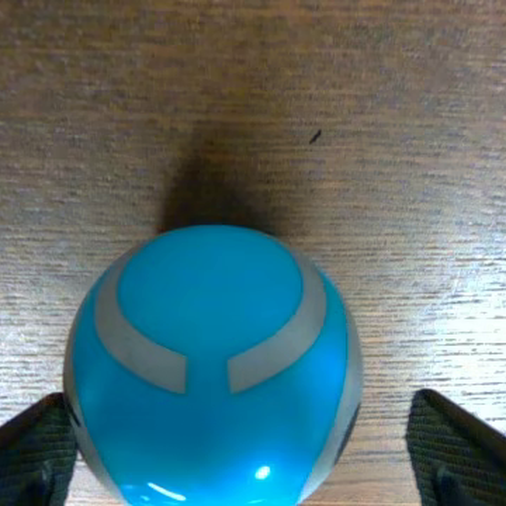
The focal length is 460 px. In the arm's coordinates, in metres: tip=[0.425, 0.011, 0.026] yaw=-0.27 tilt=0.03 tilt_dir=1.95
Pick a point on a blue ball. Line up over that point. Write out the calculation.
Blue ball: at (214, 366)
Spot straight below the gripper: (245, 317)
Gap right in the picture ≈ -0.004 m
Gap up in the picture ≈ 0.022 m (as if seen from straight overhead; perspective puts the point's pixel below the landing spot)
Picture right, in the arm's axes = (cos(yaw), sin(yaw)) = (cos(-0.27), sin(-0.27)) = (0.964, -0.267)
Picture up, in the arm's axes = (-sin(yaw), cos(yaw)) = (0.267, 0.964)
Move = gap right × picture right + gap up × picture up = -0.004 × (0.964, -0.267) + 0.022 × (0.267, 0.964) = (0.002, 0.022) m
New position = tip + move = (0.425, 0.011) + (0.002, 0.022) = (0.427, 0.033) m
Length of the move = √(0.002² + 0.022²) = 0.022 m
Lined up before moving (within 0.02 m)? 0.022 ≥ 0.02, so no
